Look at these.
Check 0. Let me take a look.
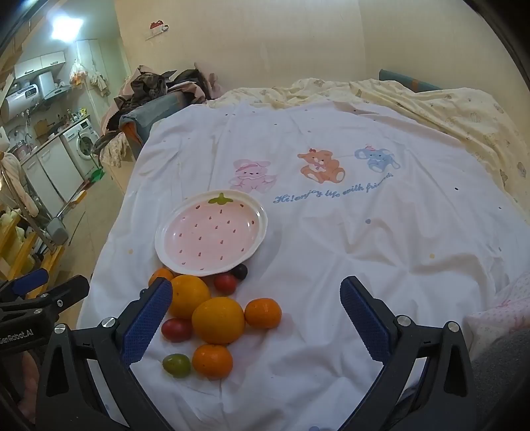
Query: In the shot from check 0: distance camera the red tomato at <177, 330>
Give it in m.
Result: Estimated at 0.209 metres.
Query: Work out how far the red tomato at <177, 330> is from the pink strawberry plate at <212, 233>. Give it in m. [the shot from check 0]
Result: Estimated: 0.186 metres.
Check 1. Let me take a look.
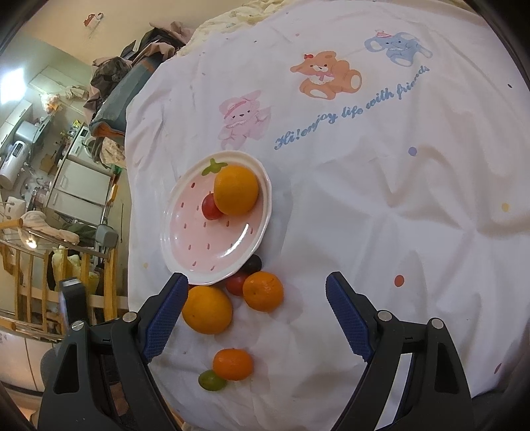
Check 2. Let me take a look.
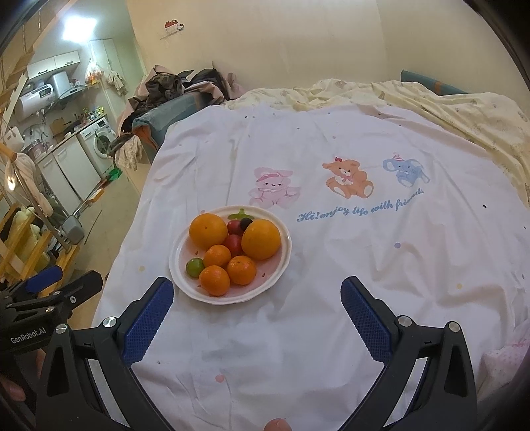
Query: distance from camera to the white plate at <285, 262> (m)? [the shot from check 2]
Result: I'd say 0.278 metres.
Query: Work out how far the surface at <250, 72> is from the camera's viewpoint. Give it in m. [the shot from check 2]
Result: Around 1.284 metres.
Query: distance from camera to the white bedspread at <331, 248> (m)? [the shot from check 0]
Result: 0.288 metres.
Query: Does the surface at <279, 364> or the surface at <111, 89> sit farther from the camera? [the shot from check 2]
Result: Probably the surface at <111, 89>.
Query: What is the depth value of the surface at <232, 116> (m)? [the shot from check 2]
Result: Roughly 0.765 metres.
